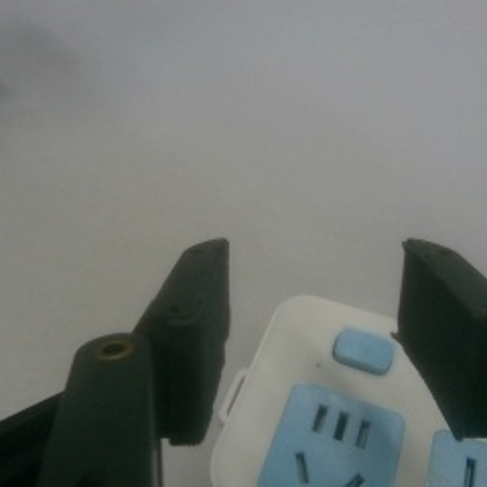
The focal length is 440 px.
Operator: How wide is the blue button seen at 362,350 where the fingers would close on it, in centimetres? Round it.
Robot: 1
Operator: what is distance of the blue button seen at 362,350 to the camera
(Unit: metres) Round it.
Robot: 0.14
